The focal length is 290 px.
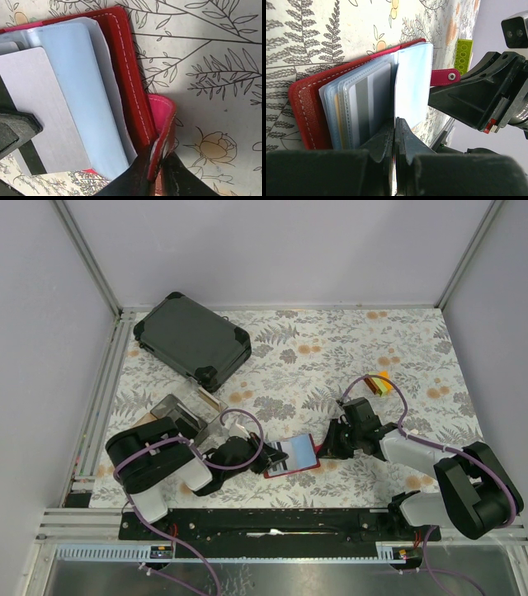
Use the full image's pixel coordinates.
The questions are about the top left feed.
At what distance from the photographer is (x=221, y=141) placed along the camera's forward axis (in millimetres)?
125

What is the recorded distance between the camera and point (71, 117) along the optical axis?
17.5 cm

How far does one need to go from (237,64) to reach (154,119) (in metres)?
0.05

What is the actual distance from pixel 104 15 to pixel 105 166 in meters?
0.09

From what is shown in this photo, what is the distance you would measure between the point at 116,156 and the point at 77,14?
7.7 centimetres

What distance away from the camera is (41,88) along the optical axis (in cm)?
17.6

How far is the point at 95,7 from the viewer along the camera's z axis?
0.454 feet

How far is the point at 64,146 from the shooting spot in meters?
0.19

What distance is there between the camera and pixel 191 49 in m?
0.12

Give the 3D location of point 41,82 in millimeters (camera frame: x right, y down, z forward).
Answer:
(-51, -9, 173)

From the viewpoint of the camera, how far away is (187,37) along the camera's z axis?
114 millimetres

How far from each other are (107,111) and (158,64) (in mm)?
37

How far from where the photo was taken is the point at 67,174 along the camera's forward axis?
0.773ft

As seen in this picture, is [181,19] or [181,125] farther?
[181,125]

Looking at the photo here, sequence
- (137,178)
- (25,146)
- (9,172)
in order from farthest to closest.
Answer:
(9,172), (25,146), (137,178)

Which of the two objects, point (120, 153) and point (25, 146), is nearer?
point (120, 153)

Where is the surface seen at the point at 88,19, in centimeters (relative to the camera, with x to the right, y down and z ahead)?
(-1.9, -3.5, 13.3)

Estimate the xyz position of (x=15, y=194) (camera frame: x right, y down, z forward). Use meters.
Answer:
(-0.132, 0.112, 0.340)

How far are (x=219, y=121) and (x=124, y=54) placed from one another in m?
0.05

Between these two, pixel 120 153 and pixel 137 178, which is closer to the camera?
pixel 137 178

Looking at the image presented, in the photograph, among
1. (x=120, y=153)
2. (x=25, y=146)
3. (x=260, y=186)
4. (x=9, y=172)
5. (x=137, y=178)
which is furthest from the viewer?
(x=9, y=172)

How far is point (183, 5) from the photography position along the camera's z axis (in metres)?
0.11

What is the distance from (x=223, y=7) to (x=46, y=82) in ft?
0.36
